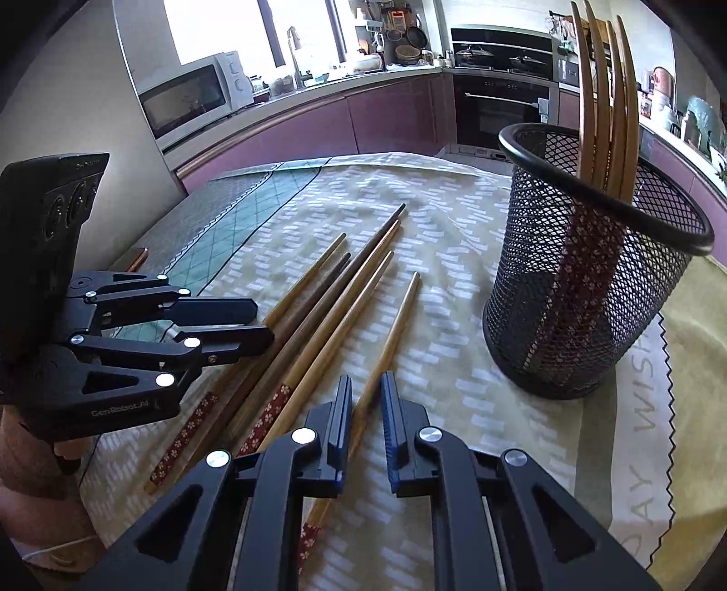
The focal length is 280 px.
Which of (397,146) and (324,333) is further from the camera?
(397,146)

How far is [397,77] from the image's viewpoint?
3.431 ft

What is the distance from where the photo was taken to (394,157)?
269 millimetres

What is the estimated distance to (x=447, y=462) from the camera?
66mm

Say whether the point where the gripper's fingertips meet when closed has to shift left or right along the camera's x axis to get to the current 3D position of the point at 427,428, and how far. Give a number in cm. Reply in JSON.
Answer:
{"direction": "right", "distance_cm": 1.8}

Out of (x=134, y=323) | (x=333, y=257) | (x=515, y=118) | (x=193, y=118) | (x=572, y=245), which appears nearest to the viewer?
(x=572, y=245)

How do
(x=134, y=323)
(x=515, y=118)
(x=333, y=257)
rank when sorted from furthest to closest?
(x=515, y=118)
(x=333, y=257)
(x=134, y=323)

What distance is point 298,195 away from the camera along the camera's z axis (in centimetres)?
26.9

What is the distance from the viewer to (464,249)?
0.566ft

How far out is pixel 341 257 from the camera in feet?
0.621

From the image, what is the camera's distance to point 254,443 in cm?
11.3

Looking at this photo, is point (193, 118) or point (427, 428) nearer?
point (427, 428)

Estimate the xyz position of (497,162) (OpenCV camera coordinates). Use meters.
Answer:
(1.051, -1.218, 1.802)

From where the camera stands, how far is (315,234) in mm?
213

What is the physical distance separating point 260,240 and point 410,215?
0.131m

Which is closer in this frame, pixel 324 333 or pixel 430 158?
pixel 324 333

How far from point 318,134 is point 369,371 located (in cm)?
92.3

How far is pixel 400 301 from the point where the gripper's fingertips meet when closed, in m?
0.056

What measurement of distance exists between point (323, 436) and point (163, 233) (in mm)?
386

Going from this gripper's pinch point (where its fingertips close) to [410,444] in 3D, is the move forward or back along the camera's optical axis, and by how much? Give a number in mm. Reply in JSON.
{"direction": "back", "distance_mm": 51}

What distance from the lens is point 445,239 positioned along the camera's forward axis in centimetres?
18.4

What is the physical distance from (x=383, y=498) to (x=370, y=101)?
4.341 feet

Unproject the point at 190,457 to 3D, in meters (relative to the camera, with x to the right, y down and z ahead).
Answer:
(-0.090, 0.073, 0.109)

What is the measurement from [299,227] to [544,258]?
0.655 ft

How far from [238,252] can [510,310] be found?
21.5 cm

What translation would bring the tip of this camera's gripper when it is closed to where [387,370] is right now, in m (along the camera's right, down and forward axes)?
(0.009, -0.010, 0.003)

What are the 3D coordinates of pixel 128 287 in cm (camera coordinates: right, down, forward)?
(-14.7, -1.7, 12.6)
